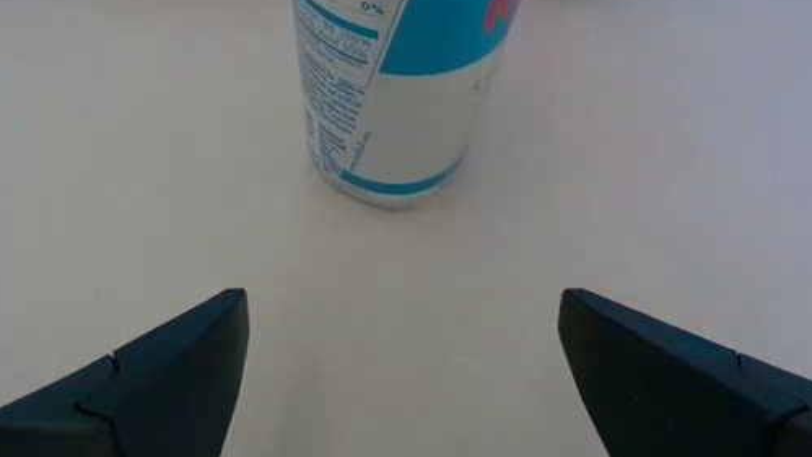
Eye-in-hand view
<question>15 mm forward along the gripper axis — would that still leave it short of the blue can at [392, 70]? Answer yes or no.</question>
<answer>Yes</answer>
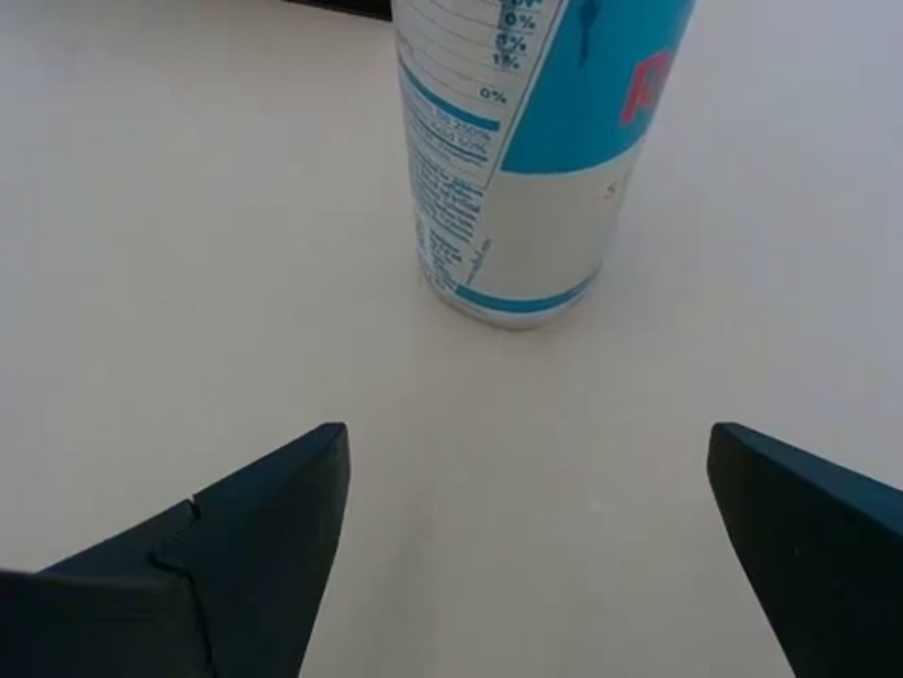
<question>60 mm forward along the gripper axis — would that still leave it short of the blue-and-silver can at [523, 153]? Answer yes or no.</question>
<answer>No</answer>
